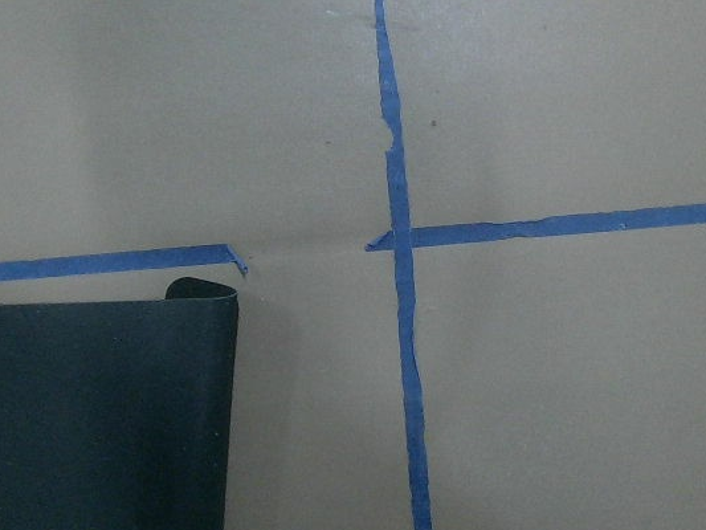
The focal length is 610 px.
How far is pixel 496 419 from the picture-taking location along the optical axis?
31.6cm

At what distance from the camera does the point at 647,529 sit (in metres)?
0.32

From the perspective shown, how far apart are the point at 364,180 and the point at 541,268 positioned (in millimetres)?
100

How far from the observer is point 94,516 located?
31.0cm

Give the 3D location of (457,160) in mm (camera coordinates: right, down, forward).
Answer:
(53, -53, 311)

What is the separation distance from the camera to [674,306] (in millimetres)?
312

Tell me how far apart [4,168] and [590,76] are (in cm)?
30.4

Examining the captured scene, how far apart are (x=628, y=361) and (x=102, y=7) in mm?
325

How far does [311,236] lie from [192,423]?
0.11 meters

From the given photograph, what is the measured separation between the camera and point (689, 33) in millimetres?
306

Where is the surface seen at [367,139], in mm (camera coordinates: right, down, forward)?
(7, -64, 312)

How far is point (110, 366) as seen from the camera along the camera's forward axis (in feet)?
1.02

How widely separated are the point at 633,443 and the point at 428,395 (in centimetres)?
10.8

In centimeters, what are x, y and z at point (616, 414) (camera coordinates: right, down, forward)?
(13.5, 7.6, 31.4)

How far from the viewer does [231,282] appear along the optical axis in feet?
1.04

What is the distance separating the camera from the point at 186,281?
315mm

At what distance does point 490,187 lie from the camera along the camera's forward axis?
0.31m

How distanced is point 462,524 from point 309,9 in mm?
275
